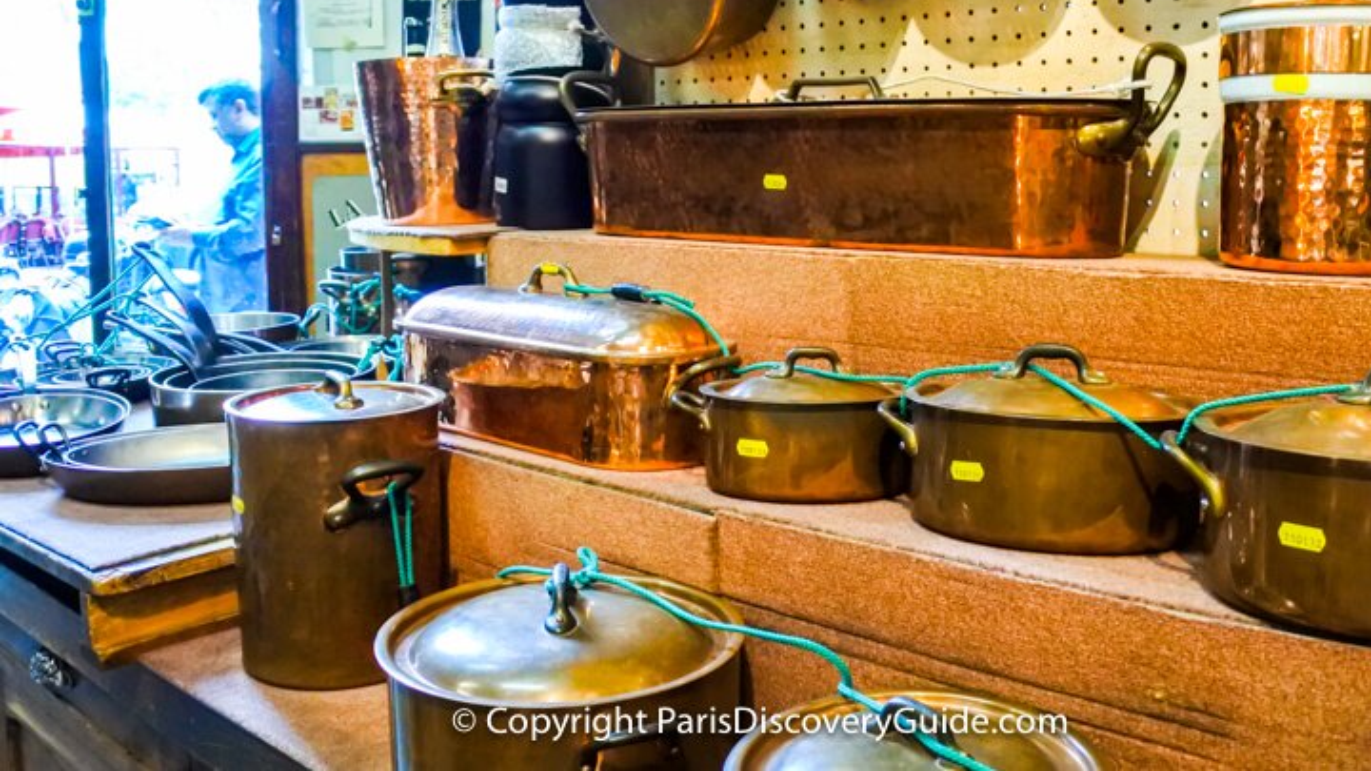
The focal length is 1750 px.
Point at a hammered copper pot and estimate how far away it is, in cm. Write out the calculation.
Location: (425, 141)
Endpoints: (395, 59), (454, 223)
Apparent size = sqrt((454 - 395)^2 + (223 - 59)^2) = 174 px
Real size ≈ 18.8 cm
Depth = focal length * real size / apparent size = 1750 * 18.8 / 174 = 189.1 cm
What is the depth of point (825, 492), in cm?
139.8
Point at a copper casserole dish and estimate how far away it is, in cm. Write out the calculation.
Location: (562, 370)
Endpoints: (398, 324), (695, 419)
Apparent size = sqrt((695 - 398)^2 + (419 - 324)^2) = 312 px
Real size ≈ 27.8 cm
Depth = focal length * real size / apparent size = 1750 * 27.8 / 312 = 155.9 cm
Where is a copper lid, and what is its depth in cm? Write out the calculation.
Location: (547, 655)
Endpoints: (376, 648), (737, 636)
Apparent size = sqrt((737 - 376)^2 + (648 - 636)^2) = 361 px
Real size ≈ 25.3 cm
Depth = focal length * real size / apparent size = 1750 * 25.3 / 361 = 122.6 cm
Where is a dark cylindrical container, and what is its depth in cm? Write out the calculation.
Location: (330, 524)
Endpoints: (303, 688), (353, 383)
Apparent size = sqrt((353 - 303)^2 + (688 - 383)^2) = 309 px
Real size ≈ 26.0 cm
Depth = focal length * real size / apparent size = 1750 * 26.0 / 309 = 147.2 cm
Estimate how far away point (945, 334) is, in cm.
148.5
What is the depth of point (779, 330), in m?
1.602
